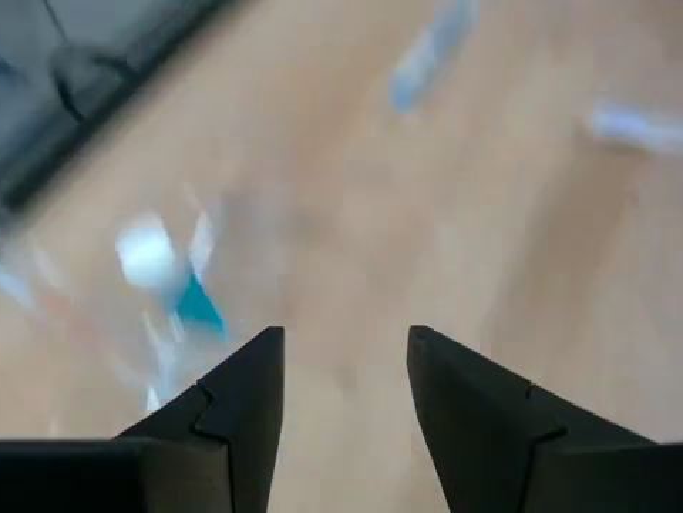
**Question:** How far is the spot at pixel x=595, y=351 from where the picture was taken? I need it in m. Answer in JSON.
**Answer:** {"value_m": 0.258}

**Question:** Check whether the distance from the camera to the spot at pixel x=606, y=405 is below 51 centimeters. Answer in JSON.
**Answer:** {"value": true}

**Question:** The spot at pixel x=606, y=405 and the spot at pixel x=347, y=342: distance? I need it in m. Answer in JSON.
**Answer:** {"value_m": 0.135}

